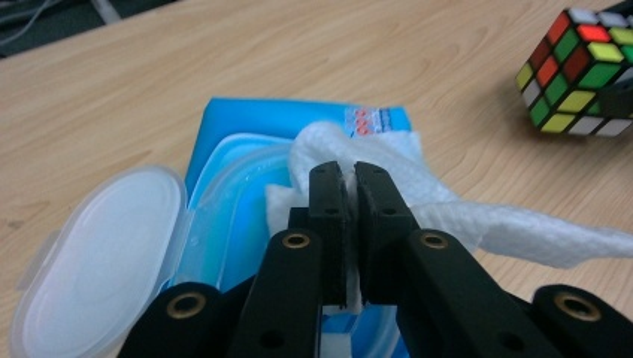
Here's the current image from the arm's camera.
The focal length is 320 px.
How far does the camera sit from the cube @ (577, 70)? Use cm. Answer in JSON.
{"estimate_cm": 18.8}

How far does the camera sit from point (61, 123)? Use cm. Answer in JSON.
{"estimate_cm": 26.0}

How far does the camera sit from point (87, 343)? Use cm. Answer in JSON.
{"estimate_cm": 11.0}

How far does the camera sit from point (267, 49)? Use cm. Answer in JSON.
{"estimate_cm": 31.5}

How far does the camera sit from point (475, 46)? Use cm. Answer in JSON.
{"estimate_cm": 31.8}

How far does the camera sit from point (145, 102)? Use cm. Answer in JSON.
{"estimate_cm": 27.3}

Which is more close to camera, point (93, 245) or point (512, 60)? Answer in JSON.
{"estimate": "point (93, 245)"}

